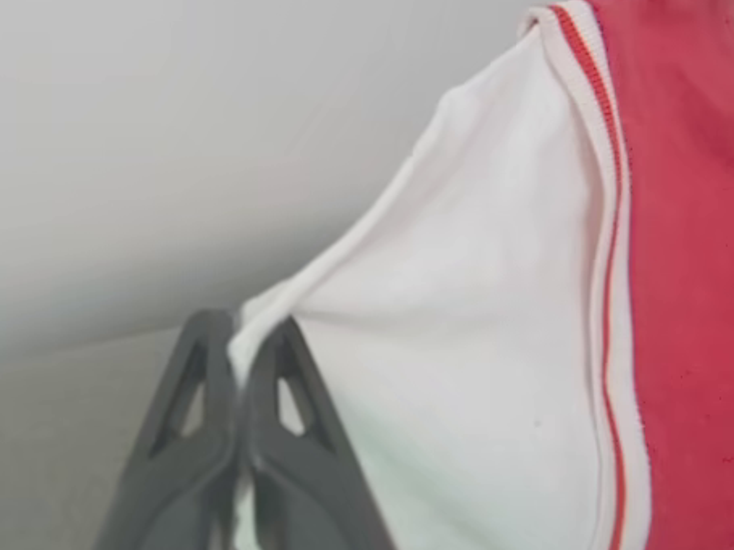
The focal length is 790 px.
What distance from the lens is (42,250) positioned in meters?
0.523

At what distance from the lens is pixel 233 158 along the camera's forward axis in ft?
1.632

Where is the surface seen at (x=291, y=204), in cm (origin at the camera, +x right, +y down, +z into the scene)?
(-5.3, -4.9, 54.7)

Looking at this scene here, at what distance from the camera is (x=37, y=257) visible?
527mm

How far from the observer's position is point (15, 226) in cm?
49.9

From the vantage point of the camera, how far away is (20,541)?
39.2 centimetres

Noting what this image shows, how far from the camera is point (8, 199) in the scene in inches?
18.83

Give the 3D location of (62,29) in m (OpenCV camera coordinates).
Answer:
(-0.159, -0.128, 0.391)

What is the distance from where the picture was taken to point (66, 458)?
0.420 metres

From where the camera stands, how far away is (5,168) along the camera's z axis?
458 millimetres

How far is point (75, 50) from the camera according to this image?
0.404 meters
